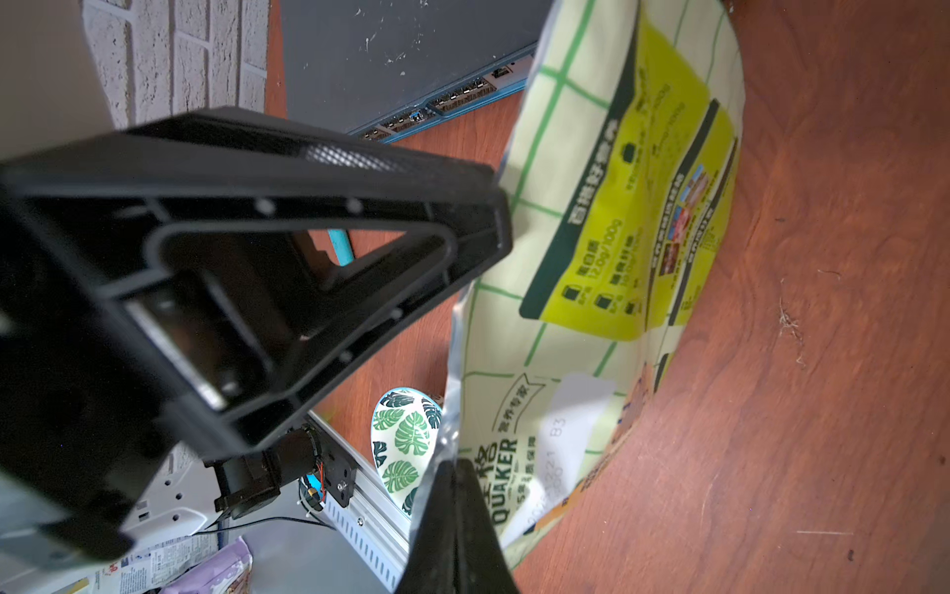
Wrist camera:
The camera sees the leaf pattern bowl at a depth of 36.2 centimetres.
